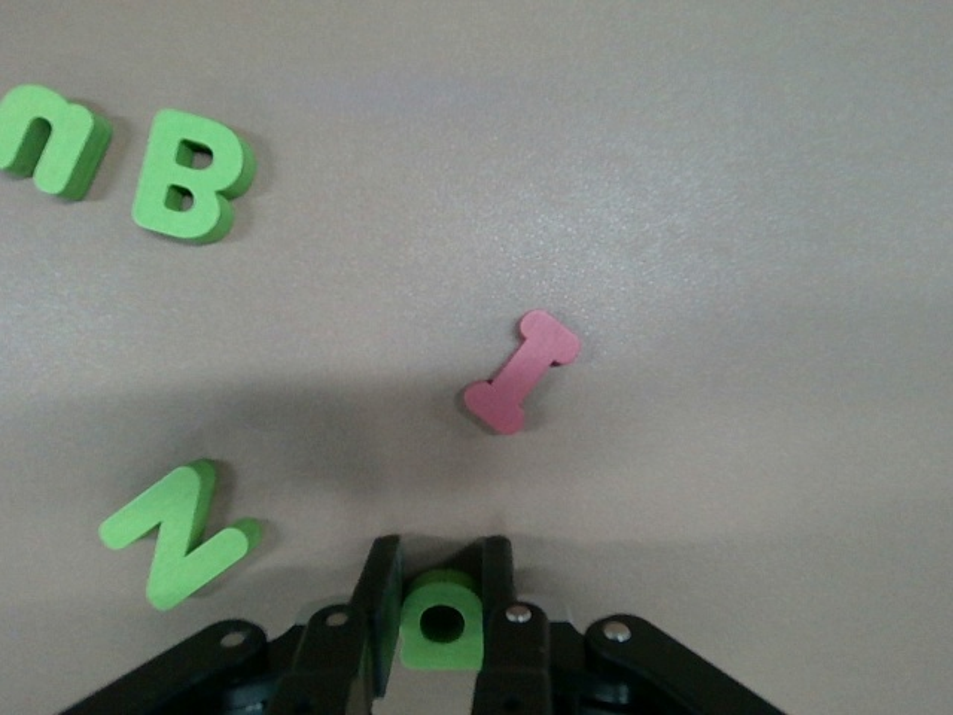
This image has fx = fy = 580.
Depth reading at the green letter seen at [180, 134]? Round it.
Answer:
14cm
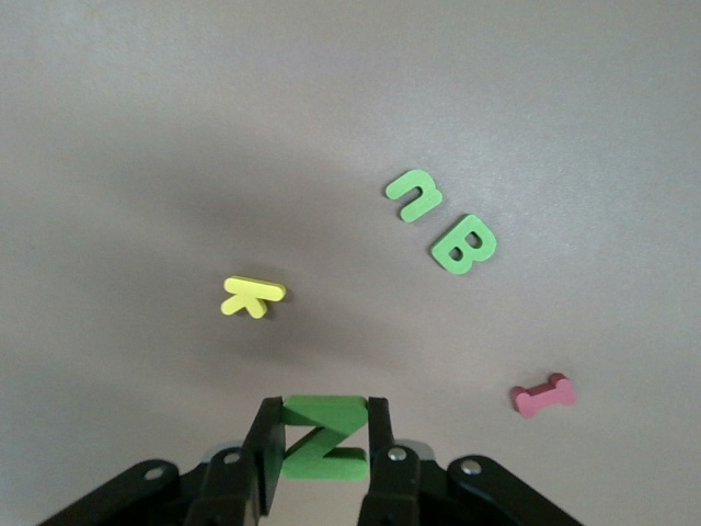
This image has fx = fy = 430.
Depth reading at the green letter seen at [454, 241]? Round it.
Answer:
22cm
